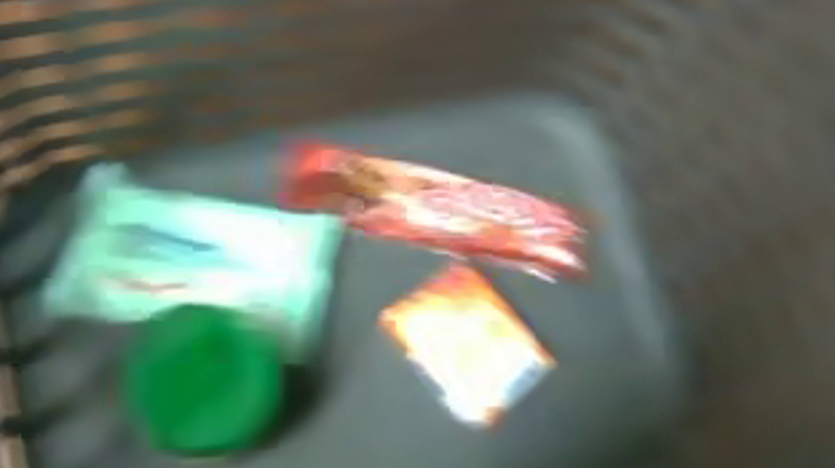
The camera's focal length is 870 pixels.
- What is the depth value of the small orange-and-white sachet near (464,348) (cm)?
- 46.7 cm.
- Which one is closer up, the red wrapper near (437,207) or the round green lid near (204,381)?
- The round green lid.
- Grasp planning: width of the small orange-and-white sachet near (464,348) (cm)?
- 8.1 cm.
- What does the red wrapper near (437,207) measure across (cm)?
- 4.7 cm.
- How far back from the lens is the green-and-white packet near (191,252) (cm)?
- 44.5 cm.
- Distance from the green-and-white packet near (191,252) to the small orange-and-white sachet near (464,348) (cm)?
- 15.2 cm.
